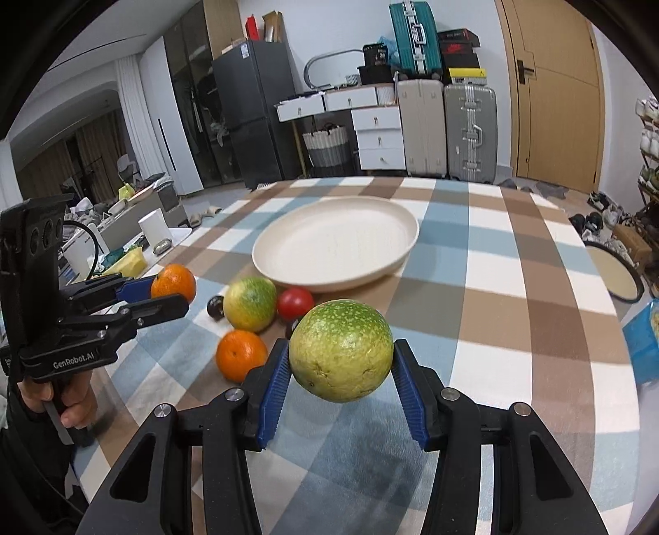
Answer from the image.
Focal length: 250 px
Find the depth of the red tomato.

Looks like 8 in.

The green speckled fruit — how wide is it in reality?

Just about 2 in.

Tell me the distance from the viewpoint to the green speckled fruit.

Roughly 4 in from the viewpoint.

